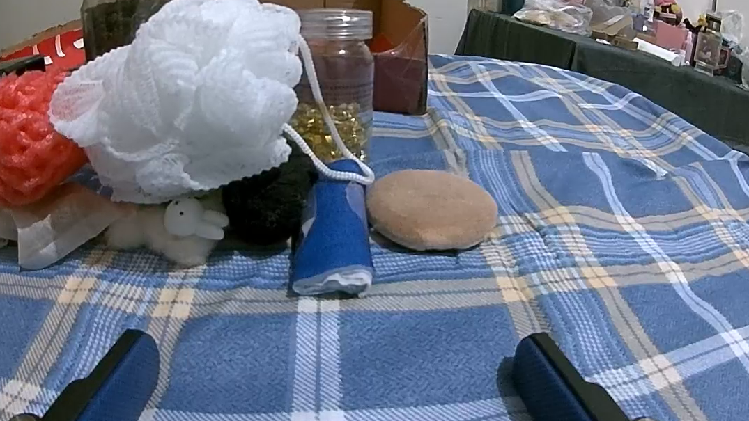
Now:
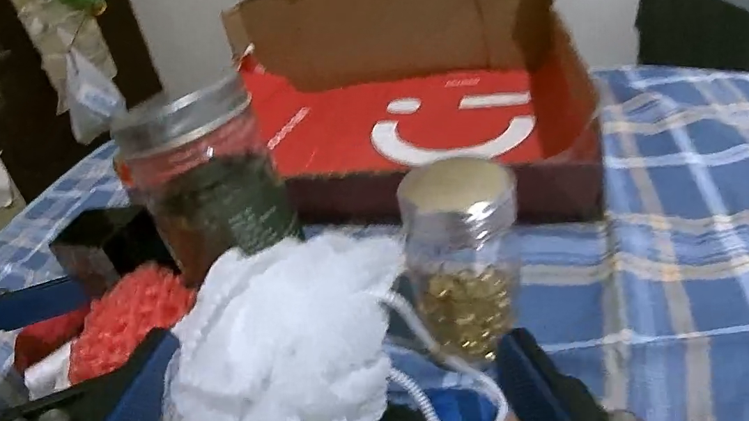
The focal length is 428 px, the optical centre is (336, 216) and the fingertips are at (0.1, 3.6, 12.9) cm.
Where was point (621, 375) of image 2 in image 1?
[462, 168]
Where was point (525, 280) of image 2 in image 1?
[372, 132]
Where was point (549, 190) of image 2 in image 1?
[383, 81]
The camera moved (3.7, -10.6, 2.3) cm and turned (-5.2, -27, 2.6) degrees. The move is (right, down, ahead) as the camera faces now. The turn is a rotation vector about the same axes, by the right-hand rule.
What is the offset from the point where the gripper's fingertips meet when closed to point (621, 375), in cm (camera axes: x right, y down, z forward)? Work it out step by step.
Match in image 1: (462, 168)
Lens distortion: too large to triangulate
Estimated depth ~ 12.9 cm
Right of the camera ~ 11.0 cm
Down from the camera ~ 6.1 cm
From the fingertips = (right, down, depth) - fingertips = (11.0, 6.1, 12.9) - (0.1, 3.6, 12.9) = (10.9, 2.5, 0.0) cm
If I closed now, would that point be between the fingertips? no
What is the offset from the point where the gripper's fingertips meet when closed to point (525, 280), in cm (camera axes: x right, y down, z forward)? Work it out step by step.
Match in image 1: (372, 132)
Lens distortion: large, but it has little effect on this depth
With the camera's turn undone = (372, 132) rotated by (5.2, 27, -2.6) degrees = (600, 65)
Shift in y = 65 - 280 = -215 px
Pixels from centre = 65 - 216 = -151 px
Depth = (focal length * move down - pixels from centre * move ahead) / shift = (428 * (-10.6) - (-151) * 2.3) / (-215) = (-4536.8 - (-347.3)) / (-215) = -4189.5 / (-215) = 19.5 cm
Right of the camera ~ 9.3 cm
Down from the camera ~ 3.2 cm
From the fingertips = (right, down, depth) - fingertips = (9.3, 3.2, 19.5) - (0.1, 3.6, 12.9) = (9.2, -0.4, 6.6) cm
If I closed now, would that point be between the fingertips? no
